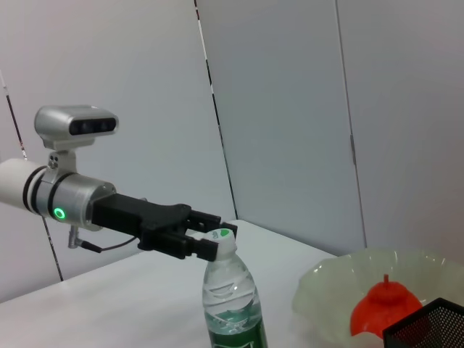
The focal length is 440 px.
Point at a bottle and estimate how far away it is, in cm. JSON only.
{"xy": [232, 301], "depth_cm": 44.2}
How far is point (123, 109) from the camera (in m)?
0.91
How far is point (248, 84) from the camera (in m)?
0.87
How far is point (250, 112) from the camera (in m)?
0.89
